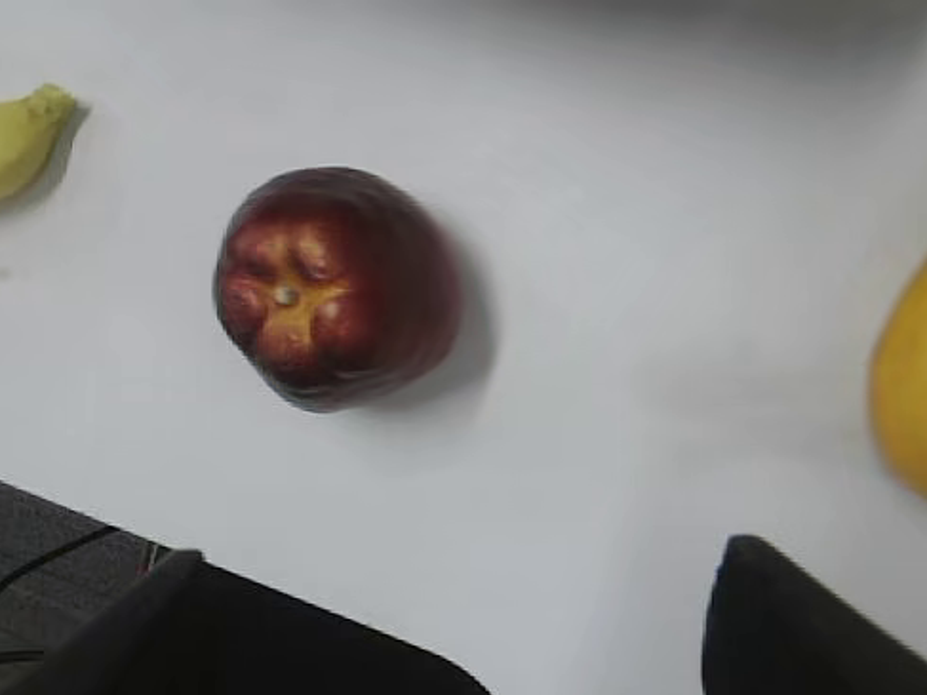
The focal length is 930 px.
the apple near column 337, row 296 depth (from camera) (cm) ... 24.6
the apple near column 337, row 296 grip opening (cm) ... 6.8
